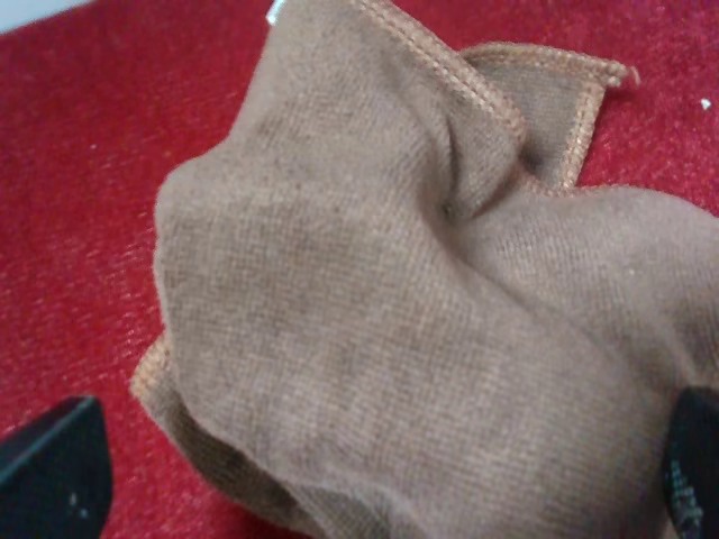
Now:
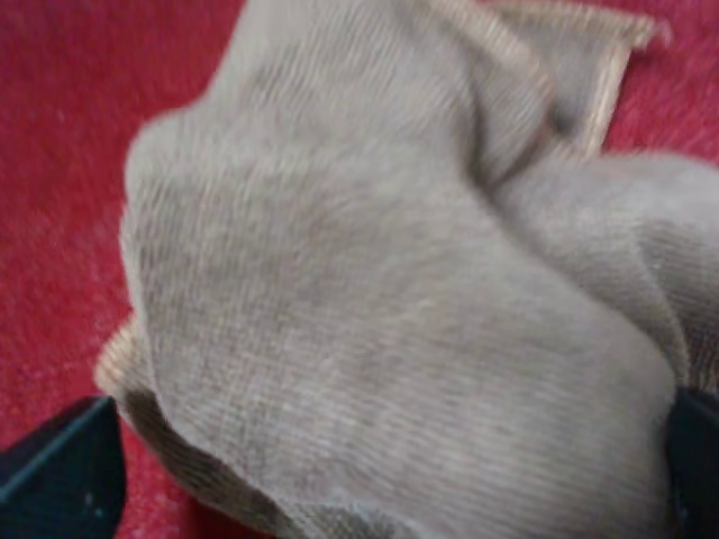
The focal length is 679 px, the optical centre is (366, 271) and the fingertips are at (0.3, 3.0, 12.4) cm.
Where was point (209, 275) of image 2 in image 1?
[219, 292]
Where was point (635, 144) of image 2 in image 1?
[609, 173]
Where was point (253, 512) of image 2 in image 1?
[269, 505]
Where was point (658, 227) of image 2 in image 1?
[611, 250]
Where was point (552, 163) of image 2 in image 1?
[523, 197]
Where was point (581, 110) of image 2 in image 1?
[560, 144]
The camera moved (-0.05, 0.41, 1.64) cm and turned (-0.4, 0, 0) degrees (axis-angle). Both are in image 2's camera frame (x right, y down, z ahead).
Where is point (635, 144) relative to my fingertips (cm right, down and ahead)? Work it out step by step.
Match in image 1: (609, 173)
Lens distortion: small
With the camera's turn undone = (609, 173) rotated by (0.4, 0, 0) degrees = (609, 168)
Parallax in x = 609 - 635 = -26 px
Pixels from centre = 609 - 366 = 243 px
Depth = (focal length · move right - pixels from centre · move ahead) / parallax = (679 · (-0.05) - 243 · 1.64) / (-26) = (-33.95 - 398.52) / (-26) = -432.47 / (-26) = 16.6 cm
Right of the camera = (x - centre x) · depth / focal length = (635 - 366) · 16.6 / 679 = 6.6 cm
Down from the camera = (y - centre y) · depth / focal length = (144 - 271) · 16.6 / 679 = -3.1 cm
From the fingertips = (right, down, depth) - fingertips = (6.6, -3.1, 16.6) - (0.3, 3.0, 12.4) = (6.3, -6.1, 4.2) cm
Between the fingers? no
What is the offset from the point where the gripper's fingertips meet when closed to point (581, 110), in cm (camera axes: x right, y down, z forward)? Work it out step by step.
Match in image 1: (560, 144)
Lens distortion: small
With the camera's turn undone = (560, 144) rotated by (0.4, 0, 0) degrees = (560, 139)
Parallax in y = 139 - 110 = 29 px
Pixels from centre = 139 - 271 = -132 px
Depth = (focal length · move down - pixels from centre · move ahead) / parallax = (679 · 0.41 - (-132) · 1.64) / 29 = (278.39 - (-216.48)) / 29 = 494.87 / 29 = 17.1 cm
Right of the camera = (x - centre x) · depth / focal length = (581 - 366) · 17.1 / 679 = 5.4 cm
Down from the camera = (y - centre y) · depth / focal length = (110 - 271) · 17.1 / 679 = -4.1 cm
From the fingertips = (right, down, depth) - fingertips = (5.4, -4.1, 17.1) - (0.3, 3.0, 12.4) = (5.1, -7.1, 4.7) cm
Between the fingers? no
